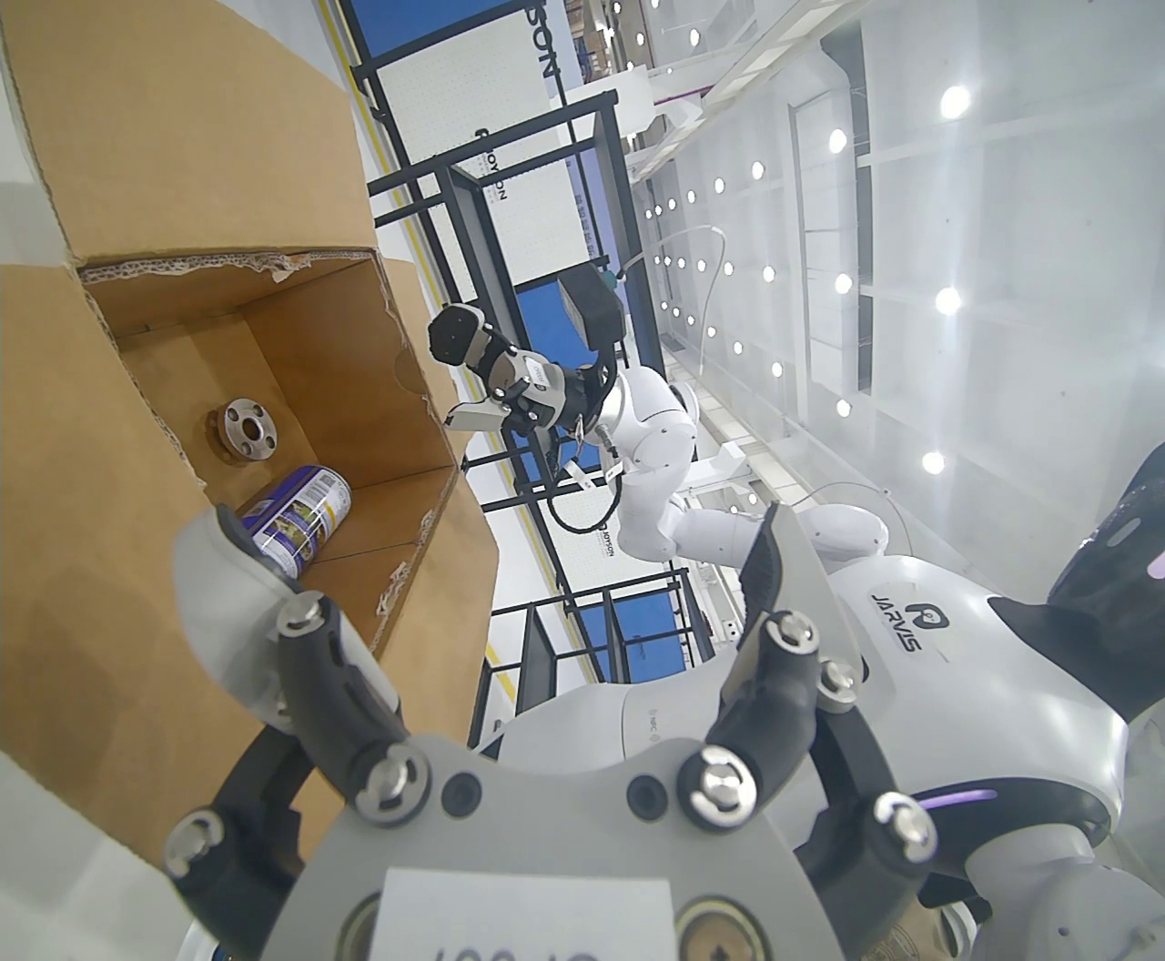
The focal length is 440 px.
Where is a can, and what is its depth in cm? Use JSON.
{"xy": [296, 515], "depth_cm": 35.3}
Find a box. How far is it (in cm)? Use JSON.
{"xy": [348, 365], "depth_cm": 44.1}
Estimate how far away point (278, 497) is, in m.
0.36
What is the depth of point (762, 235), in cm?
524.9
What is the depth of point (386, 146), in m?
2.54
